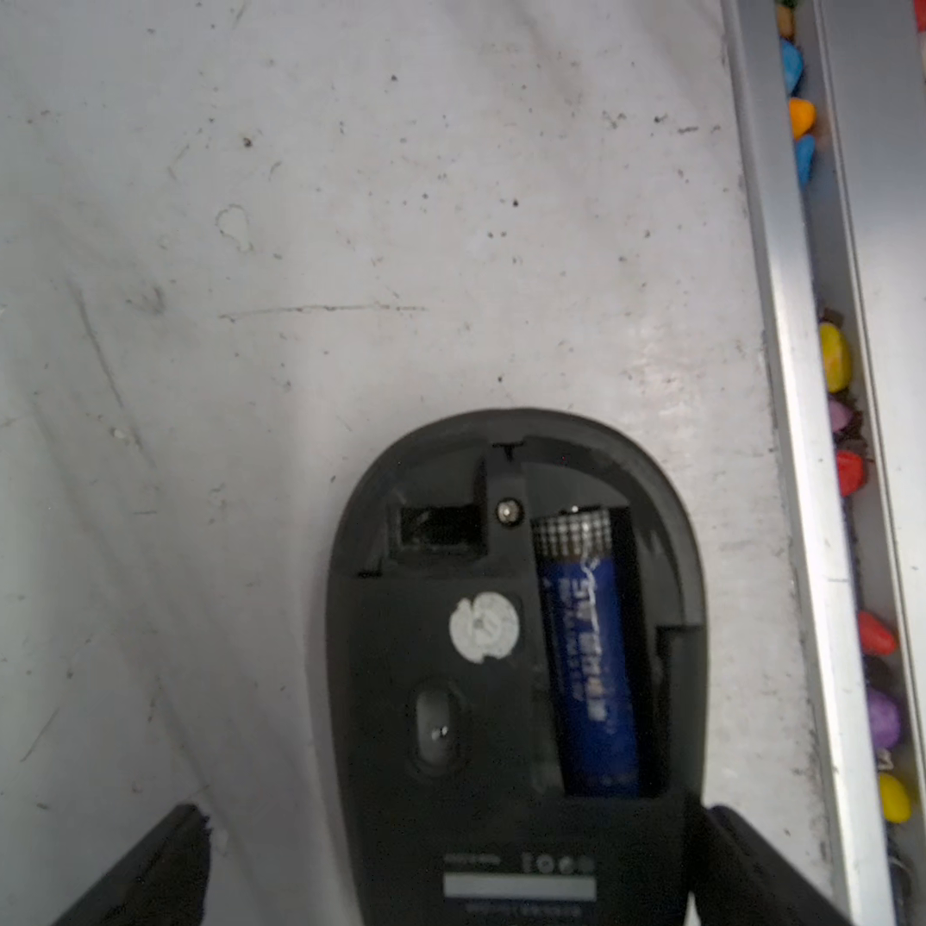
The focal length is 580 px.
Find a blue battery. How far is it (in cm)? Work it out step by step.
Pixel: (573, 536)
Endpoints: (550, 660), (624, 651)
Span in pixels = √((624 − 550)² + (660 − 651)²) = 75 px
Actual span ≈ 1.2 cm
Depth = focal length × actual span ÷ span in pixels = 580 × 1.2 ÷ 75 = 9.3 cm
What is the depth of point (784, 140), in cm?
12.6
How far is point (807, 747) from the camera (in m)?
0.117
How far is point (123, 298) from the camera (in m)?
0.125
